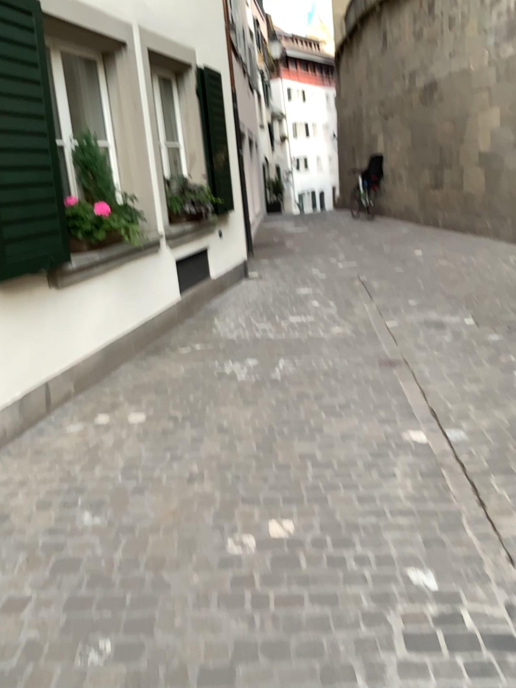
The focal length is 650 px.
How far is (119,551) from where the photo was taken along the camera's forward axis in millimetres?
2506

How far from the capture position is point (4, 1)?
131 inches

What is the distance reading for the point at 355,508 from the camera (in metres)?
2.76

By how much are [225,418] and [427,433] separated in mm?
1140

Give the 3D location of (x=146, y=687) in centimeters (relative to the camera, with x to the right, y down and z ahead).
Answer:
(-32, 99, 187)

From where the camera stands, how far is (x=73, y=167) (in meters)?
4.62

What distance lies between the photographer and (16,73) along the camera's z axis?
345 centimetres

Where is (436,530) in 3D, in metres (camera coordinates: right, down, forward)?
(0.71, 0.74, 2.58)

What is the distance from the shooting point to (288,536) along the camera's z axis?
2.57 meters

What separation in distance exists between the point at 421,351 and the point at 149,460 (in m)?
2.38

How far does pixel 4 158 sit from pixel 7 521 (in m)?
1.85

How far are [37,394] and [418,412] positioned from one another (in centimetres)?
223

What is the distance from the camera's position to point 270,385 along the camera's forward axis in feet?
14.1

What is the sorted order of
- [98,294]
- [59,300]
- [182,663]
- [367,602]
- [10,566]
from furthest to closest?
1. [98,294]
2. [59,300]
3. [10,566]
4. [367,602]
5. [182,663]

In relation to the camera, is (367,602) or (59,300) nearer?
(367,602)

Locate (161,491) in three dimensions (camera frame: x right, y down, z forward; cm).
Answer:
(-44, 67, 297)

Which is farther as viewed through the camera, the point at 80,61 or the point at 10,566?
the point at 80,61

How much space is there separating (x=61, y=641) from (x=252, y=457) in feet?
4.64

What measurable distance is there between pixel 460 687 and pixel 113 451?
6.85 ft

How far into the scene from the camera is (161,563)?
2421 mm

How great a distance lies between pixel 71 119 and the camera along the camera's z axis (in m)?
4.67

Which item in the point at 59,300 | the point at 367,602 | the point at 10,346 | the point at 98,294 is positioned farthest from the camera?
the point at 98,294
